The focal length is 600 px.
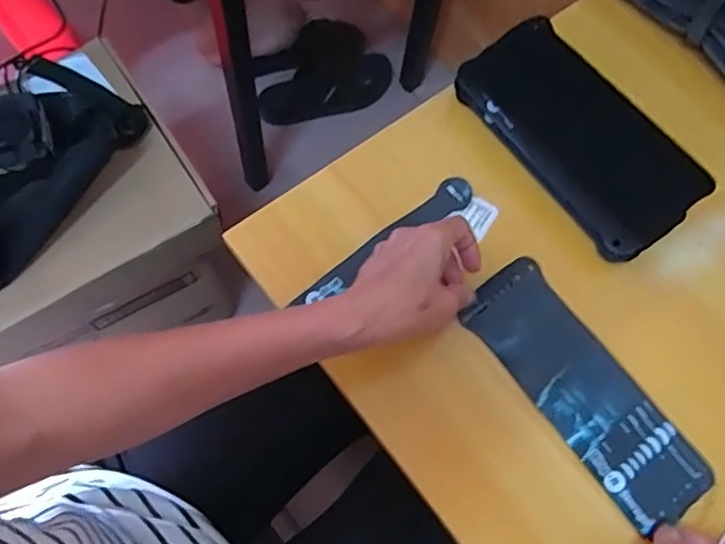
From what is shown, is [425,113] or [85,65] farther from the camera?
[85,65]

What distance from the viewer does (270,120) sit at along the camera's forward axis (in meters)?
1.11

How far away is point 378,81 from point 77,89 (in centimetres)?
61.4

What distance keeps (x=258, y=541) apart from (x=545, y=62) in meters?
0.48

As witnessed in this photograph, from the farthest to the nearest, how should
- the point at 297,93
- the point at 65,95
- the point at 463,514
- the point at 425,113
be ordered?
the point at 297,93 > the point at 65,95 > the point at 425,113 > the point at 463,514

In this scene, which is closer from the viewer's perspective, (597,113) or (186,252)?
(597,113)

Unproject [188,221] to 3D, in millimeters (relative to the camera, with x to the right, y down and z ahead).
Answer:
(-182, -53, 624)

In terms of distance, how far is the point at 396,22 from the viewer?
1.25 meters

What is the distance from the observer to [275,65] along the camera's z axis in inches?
44.11

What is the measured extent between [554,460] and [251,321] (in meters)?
0.25

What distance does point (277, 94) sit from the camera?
3.679 feet

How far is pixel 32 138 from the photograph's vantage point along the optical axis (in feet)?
1.90

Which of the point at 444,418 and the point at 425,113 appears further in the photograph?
the point at 425,113

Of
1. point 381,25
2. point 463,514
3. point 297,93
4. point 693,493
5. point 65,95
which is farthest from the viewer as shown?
point 381,25

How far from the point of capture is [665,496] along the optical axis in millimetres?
416

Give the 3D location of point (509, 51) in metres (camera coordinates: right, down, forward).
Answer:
(0.120, -0.180, 0.500)

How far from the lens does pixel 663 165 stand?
0.48 m

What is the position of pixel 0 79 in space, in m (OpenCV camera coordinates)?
(-0.410, -0.217, 0.666)

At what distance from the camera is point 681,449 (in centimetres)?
43.2

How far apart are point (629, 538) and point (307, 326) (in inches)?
10.32

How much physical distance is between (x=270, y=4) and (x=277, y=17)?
2.8 cm

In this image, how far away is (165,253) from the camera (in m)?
0.64

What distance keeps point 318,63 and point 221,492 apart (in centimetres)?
84.2
